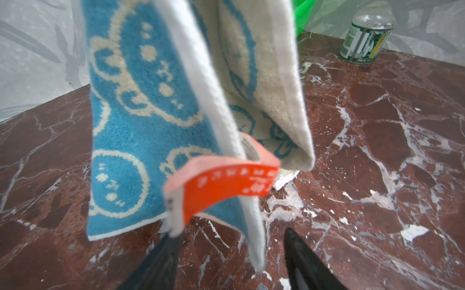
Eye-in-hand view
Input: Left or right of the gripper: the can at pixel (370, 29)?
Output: right
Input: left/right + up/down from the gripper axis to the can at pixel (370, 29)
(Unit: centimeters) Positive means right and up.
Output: 26.7, 13.1
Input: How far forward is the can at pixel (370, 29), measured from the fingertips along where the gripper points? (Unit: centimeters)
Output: 30.1
